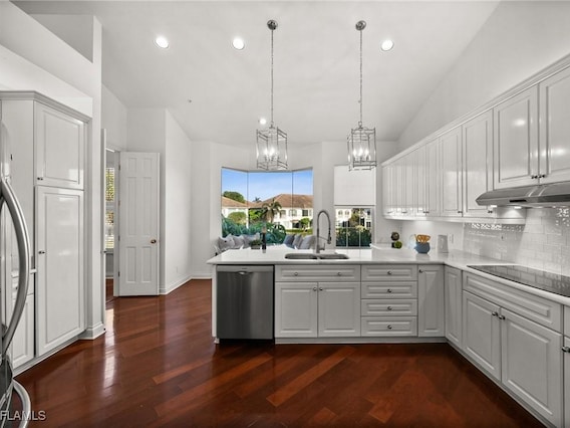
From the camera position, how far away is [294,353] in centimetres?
290

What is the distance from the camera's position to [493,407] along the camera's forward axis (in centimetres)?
203

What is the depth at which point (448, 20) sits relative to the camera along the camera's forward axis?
3.41 m

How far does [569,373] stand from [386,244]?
3978 mm

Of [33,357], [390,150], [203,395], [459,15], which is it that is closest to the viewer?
[203,395]

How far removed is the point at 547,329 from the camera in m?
1.77

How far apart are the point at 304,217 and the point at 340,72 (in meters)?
3.60

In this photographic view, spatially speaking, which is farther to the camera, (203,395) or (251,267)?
(251,267)

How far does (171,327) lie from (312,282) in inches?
78.7

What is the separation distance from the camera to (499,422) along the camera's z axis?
6.17ft

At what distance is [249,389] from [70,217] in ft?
8.52

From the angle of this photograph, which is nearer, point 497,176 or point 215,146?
point 497,176

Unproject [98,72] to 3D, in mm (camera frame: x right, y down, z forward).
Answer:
(-2288, -1741, 3575)

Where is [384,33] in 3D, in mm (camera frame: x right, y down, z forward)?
(1334, -2389, 3652)

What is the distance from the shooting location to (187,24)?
12.0 feet

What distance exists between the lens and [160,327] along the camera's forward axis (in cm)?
369

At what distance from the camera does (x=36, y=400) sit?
2.25 meters

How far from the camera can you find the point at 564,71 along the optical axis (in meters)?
1.89

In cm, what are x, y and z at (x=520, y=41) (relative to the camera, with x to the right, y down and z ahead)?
(251, -183, 286)

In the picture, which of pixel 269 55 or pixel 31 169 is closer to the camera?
pixel 31 169

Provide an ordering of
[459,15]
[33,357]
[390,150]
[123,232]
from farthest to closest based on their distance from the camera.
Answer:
[390,150]
[123,232]
[459,15]
[33,357]

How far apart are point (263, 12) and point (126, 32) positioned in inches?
72.6

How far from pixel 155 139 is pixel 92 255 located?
2621 millimetres
